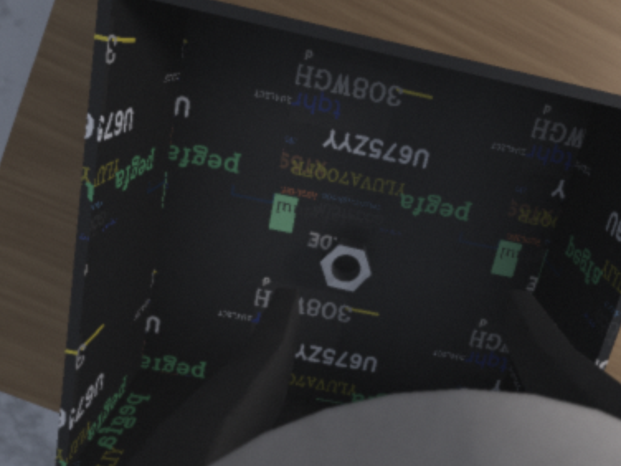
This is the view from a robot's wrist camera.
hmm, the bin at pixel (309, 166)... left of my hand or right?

left

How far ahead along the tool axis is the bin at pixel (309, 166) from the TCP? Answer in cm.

17.0

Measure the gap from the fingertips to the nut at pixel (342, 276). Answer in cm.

17.7

